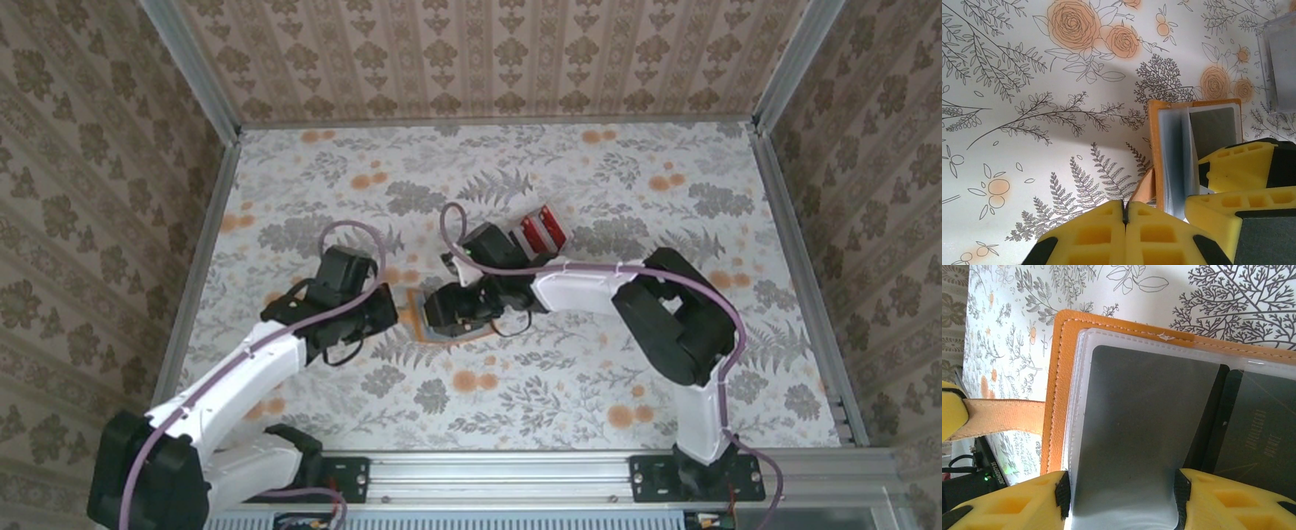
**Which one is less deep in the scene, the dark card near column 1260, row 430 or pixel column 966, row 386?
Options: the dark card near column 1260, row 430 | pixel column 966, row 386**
the dark card near column 1260, row 430

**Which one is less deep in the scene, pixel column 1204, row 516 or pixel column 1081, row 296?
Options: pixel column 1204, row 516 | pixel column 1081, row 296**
pixel column 1204, row 516

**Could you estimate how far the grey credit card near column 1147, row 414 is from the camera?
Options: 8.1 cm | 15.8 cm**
8.1 cm

